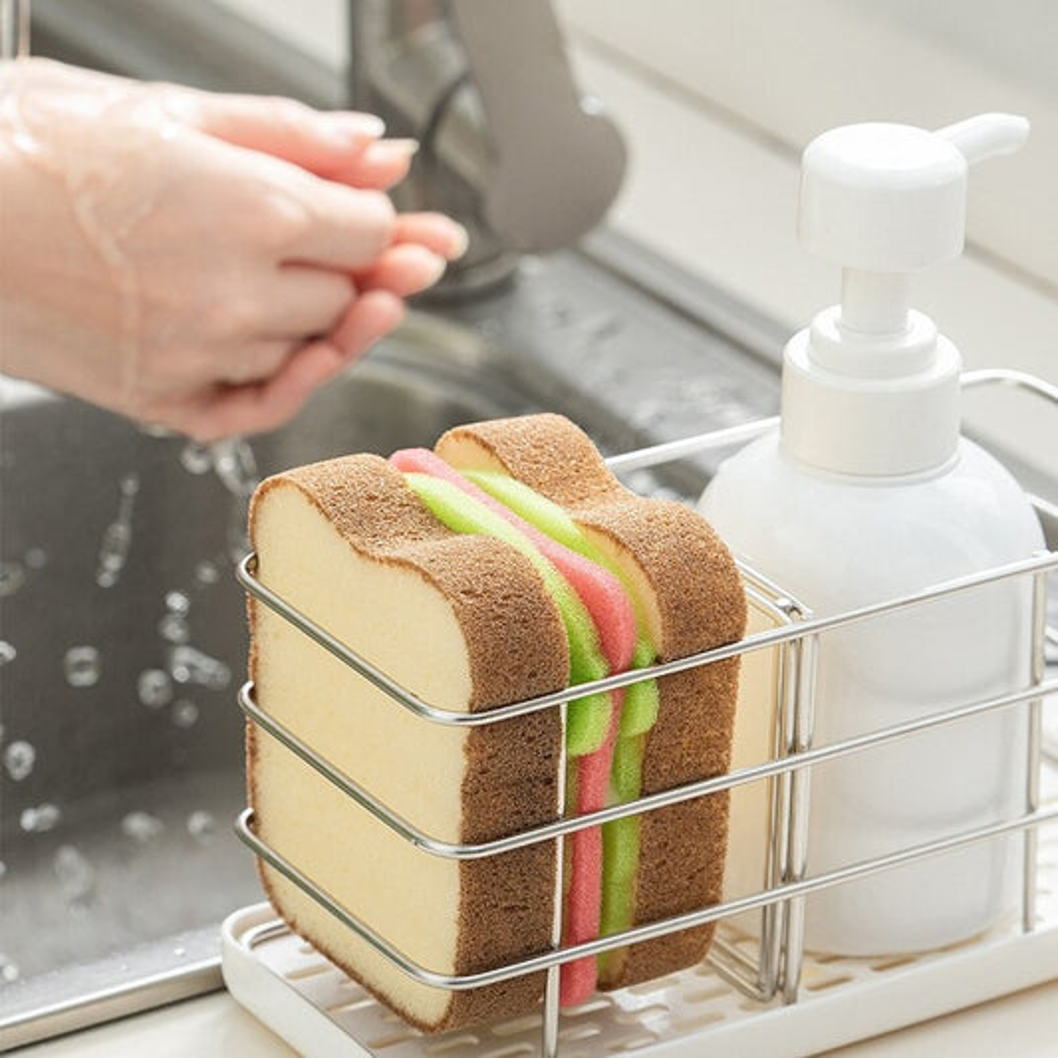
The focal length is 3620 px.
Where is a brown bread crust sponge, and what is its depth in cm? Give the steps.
Location: (489, 751)
Edge pixels: (374, 457), (509, 1013)
Span in the image = sqrt((509 - 374)^2 + (1013 - 457)^2) = 572 px
True span ≈ 10.7 cm
Distance from the camera = focal length * true span / span in the image = 3620 * 10.7 / 572 = 67.7 cm
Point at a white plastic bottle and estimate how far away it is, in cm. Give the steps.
Location: (892, 538)
Edge pixels: (868, 128), (916, 949)
Span in the image = sqrt((916 - 868)^2 + (949 - 128)^2) = 822 px
True span ≈ 16.3 cm
Distance from the camera = focal length * true span / span in the image = 3620 * 16.3 / 822 = 71.8 cm
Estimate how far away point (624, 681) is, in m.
0.67
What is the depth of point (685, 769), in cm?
69.5
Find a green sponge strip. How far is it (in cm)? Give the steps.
Location: (630, 713)
Edge pixels: (523, 483), (618, 955)
Span in the image = sqrt((618 - 523)^2 + (955 - 483)^2) = 481 px
True span ≈ 9.3 cm
Distance from the camera = focal length * true span / span in the image = 3620 * 9.3 / 481 = 70.0 cm
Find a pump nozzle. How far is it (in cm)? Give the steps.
Location: (874, 328)
Edge pixels: (854, 471), (910, 126)
Span in the image = sqrt((910 - 854)^2 + (471 - 126)^2) = 350 px
True span ≈ 6.9 cm
Distance from the camera = focal length * true span / span in the image = 3620 * 6.9 / 350 = 71.4 cm
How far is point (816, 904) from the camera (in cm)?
73.6
